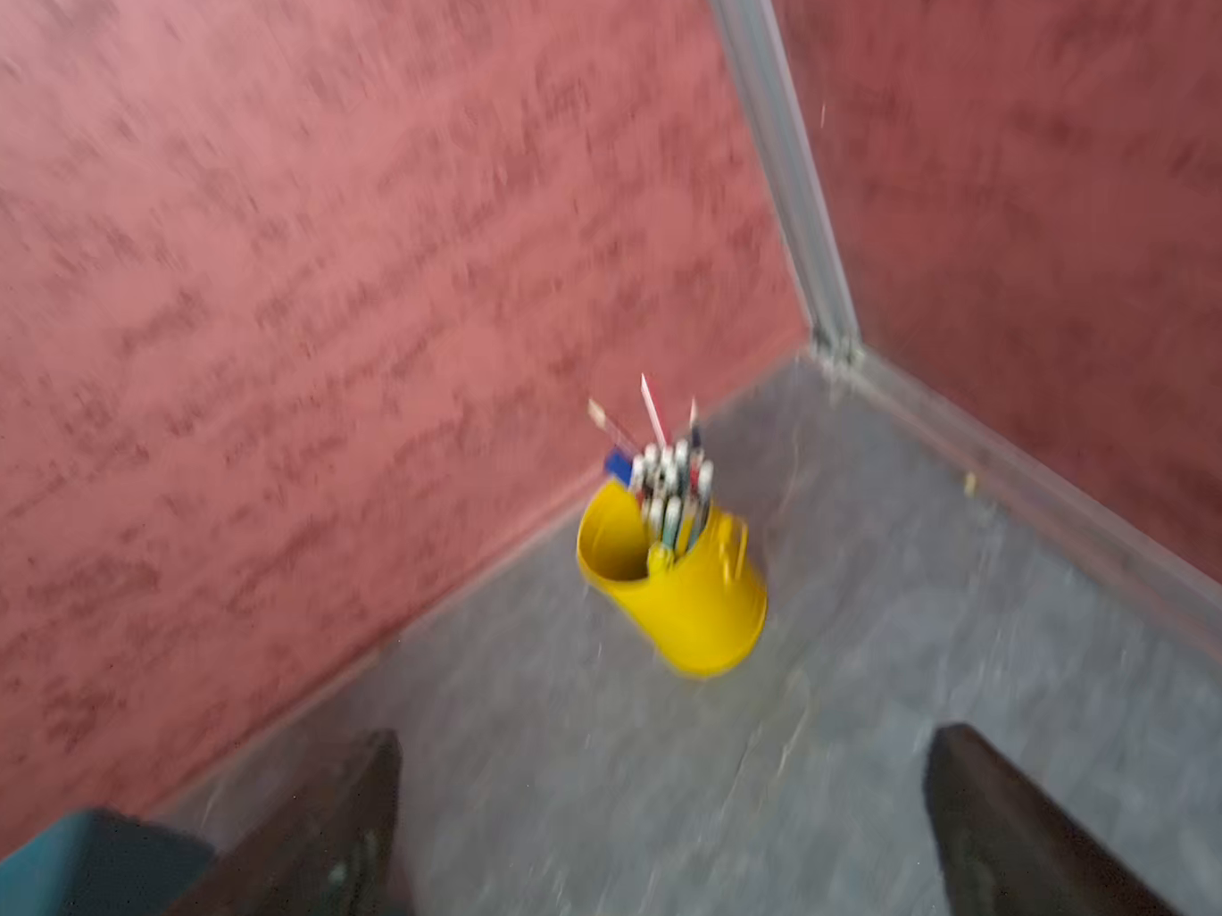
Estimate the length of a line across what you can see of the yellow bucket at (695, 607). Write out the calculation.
Actual span ≈ 14.7 cm
Edges: (604, 487), (755, 643)
Span in the image = √((755 - 604)² + (643 - 487)²) = 217 px
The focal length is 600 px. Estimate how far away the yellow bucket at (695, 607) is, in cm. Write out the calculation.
Depth = focal length × actual span / span in the image = 600 × 14.7 / 217 = 40.6 cm
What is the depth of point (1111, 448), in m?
0.38
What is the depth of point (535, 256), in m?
0.50
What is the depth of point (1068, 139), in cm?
28.8
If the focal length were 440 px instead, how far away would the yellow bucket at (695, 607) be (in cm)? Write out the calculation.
Depth = focal length × actual span / span in the image = 440 × 14.7 / 217 = 29.8 cm
